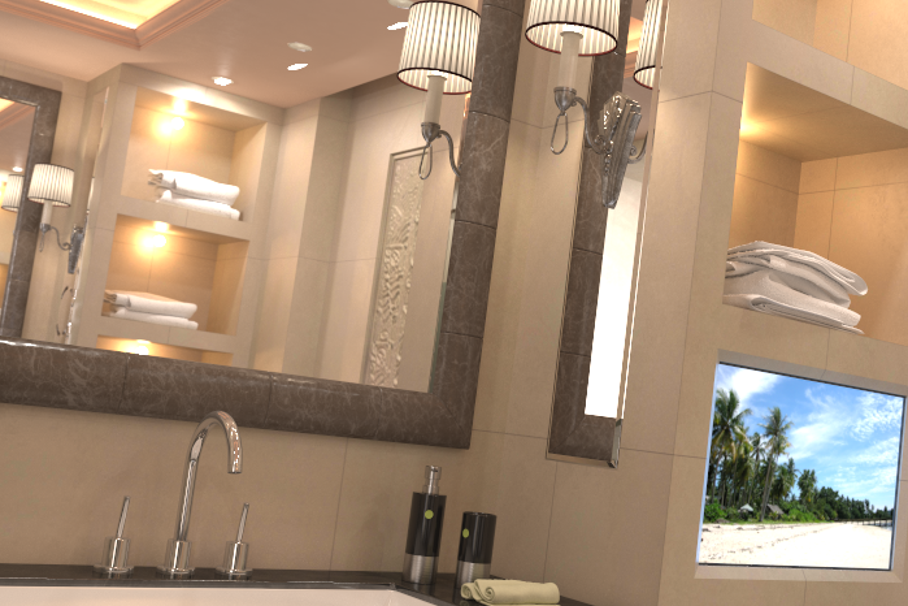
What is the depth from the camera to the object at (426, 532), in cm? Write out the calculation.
Edge pixels: (433, 466), (417, 584)
Real span across the line of sight: about 21.7 cm
Span in the image = sqrt((433 - 417)^2 + (584 - 466)^2) = 119 px
Focal length: about 1150 px
Distance = focal length * real span / span in the image = 1150 * 21.7 / 119 = 209.7 cm
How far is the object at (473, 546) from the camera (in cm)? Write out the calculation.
Edge pixels: (469, 511), (459, 591)
Real span across the line of sight: about 14.7 cm
Span in the image = sqrt((469 - 459)^2 + (591 - 511)^2) = 81 px
Distance = focal length * real span / span in the image = 1150 * 14.7 / 81 = 208.7 cm
